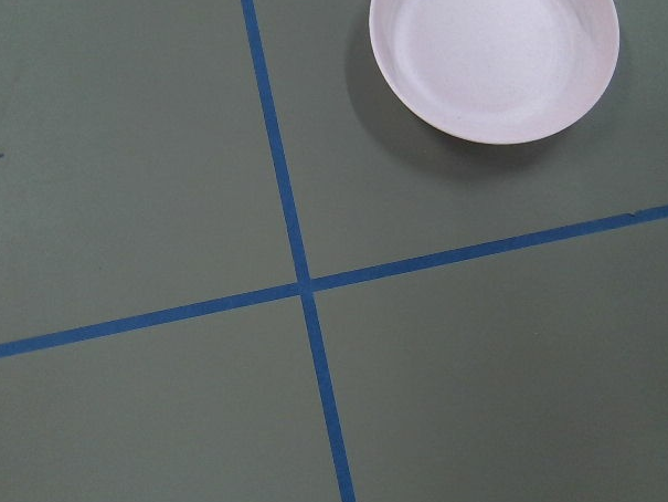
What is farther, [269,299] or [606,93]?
[606,93]

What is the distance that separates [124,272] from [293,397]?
163 millimetres

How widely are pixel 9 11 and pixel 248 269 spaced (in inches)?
11.87

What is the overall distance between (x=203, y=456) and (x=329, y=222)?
0.658 feet

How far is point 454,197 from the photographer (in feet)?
1.36

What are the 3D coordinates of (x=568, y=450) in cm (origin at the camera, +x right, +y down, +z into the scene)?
(17.6, 15.0, 38.6)

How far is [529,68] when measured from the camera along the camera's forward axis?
42.6 centimetres

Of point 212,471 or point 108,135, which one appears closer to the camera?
point 212,471

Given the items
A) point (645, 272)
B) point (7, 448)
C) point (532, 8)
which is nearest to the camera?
point (7, 448)

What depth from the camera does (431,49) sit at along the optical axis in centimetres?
42.6

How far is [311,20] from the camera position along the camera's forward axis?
43.5cm

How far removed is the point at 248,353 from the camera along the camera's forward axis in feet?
1.28

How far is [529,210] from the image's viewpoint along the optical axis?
0.41 metres

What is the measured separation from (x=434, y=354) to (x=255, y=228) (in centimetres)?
17.1

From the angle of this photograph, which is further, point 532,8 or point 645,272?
point 532,8

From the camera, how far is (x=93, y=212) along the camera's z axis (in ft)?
1.33

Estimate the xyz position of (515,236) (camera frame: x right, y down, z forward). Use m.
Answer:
(0.144, -0.012, 0.411)

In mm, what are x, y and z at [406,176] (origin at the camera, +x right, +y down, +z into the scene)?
(59, -60, 416)

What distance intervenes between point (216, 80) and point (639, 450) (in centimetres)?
44.1

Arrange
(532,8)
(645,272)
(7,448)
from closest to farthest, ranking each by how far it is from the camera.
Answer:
(7,448), (645,272), (532,8)

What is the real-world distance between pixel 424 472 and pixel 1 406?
0.32 m

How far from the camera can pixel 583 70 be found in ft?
1.37

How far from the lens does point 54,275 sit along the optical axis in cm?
39.6
